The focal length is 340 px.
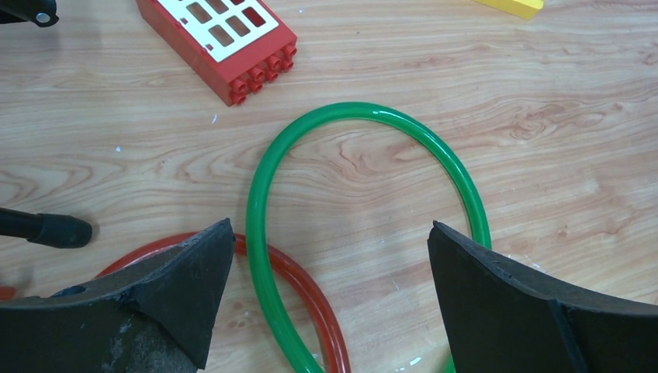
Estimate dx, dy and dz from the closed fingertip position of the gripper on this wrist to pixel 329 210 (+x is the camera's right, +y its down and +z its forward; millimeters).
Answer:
(-3, -2, 91)

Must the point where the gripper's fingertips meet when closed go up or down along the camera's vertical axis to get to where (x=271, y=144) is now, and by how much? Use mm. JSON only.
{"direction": "up", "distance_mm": 48}

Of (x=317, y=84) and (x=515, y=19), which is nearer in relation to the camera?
(x=317, y=84)

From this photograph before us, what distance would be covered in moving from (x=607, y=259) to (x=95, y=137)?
0.417 meters

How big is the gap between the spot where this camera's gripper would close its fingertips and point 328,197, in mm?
95

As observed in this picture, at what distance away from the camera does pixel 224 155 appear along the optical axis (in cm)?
23.2

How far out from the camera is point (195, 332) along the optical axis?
0.108 meters

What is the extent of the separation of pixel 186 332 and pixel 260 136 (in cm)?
16.4

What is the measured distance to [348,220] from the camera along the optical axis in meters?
0.243

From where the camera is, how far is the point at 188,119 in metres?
0.233

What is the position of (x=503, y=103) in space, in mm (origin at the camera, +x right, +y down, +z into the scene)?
(160, -81, 316)

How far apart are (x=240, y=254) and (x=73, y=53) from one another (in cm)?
17.8

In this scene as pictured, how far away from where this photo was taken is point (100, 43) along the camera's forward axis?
23.1 cm

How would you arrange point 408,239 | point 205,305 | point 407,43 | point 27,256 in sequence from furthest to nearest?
point 407,43, point 408,239, point 27,256, point 205,305

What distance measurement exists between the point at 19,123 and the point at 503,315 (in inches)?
10.84

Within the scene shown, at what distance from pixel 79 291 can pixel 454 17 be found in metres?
0.367

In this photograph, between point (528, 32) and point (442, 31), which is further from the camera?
point (528, 32)

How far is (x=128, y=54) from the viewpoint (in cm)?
23.5

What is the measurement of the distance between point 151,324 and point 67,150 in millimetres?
184

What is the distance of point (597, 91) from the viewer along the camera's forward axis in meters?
0.358

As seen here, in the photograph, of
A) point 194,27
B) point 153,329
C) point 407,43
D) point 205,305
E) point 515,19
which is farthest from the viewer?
point 515,19

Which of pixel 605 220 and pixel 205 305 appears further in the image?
pixel 605 220

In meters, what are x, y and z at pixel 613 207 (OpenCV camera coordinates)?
(0.265, 0.016, 0.316)

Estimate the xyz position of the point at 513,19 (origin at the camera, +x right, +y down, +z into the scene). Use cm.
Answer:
(19.0, -18.2, 35.5)

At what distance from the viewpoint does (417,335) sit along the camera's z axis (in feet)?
0.761

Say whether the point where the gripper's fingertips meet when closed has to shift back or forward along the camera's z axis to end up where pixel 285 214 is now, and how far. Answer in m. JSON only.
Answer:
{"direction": "forward", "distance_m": 0.082}

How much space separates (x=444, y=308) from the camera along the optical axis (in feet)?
0.420
